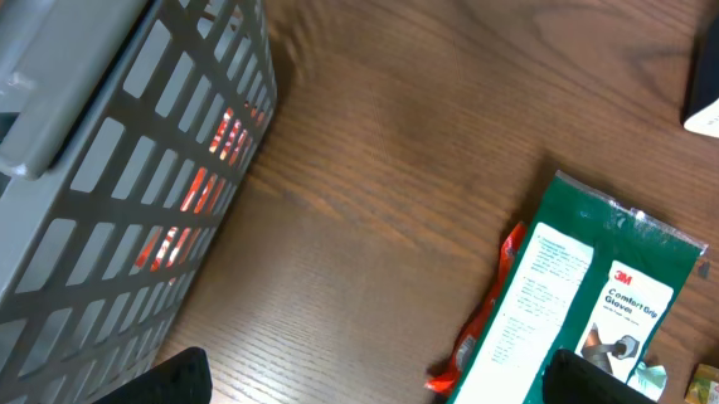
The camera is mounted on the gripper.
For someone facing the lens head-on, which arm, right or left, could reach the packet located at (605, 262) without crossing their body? Left
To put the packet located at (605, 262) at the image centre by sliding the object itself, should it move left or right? Left
